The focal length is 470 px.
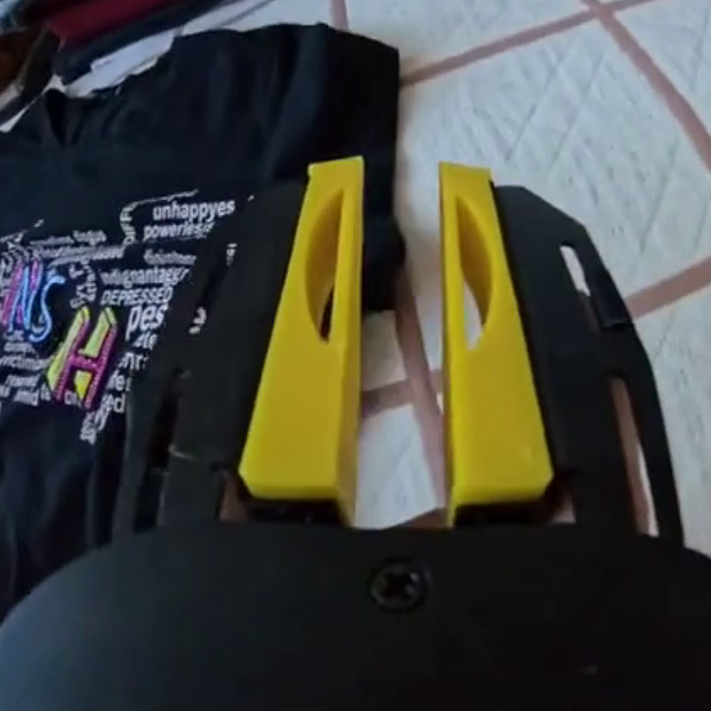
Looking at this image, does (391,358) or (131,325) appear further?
(131,325)

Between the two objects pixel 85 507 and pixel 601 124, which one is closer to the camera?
pixel 601 124

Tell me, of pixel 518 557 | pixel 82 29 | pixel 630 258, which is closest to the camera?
pixel 518 557

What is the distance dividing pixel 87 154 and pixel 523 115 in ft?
1.223

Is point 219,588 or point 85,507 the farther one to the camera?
point 85,507

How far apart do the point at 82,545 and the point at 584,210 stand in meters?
0.352

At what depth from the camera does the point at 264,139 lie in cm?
28.1

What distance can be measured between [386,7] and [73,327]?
0.331 meters

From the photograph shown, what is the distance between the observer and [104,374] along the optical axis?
290 mm

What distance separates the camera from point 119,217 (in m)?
0.318

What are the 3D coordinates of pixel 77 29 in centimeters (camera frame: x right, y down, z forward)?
(-31.9, -32.5, 38.5)

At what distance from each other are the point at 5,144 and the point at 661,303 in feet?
2.147

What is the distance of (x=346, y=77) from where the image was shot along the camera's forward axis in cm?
25.5

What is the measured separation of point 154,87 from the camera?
1.184ft

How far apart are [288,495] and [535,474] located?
35 millimetres

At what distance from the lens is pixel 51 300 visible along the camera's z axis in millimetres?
327

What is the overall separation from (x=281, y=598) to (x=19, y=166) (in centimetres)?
55.9

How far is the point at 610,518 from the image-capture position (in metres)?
0.060

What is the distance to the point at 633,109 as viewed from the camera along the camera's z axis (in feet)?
0.664

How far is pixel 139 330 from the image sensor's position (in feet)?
0.936

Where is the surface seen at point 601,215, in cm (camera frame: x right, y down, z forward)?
(11.9, -6.3, 20.2)

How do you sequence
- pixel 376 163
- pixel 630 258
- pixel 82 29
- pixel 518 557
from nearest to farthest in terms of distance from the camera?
1. pixel 518 557
2. pixel 630 258
3. pixel 376 163
4. pixel 82 29

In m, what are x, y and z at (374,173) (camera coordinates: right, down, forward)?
(0.010, -0.101, 0.252)
